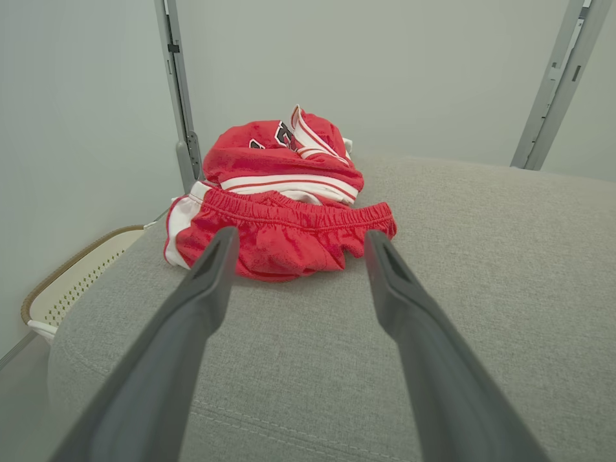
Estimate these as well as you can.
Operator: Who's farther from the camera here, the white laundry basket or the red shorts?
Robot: The white laundry basket.
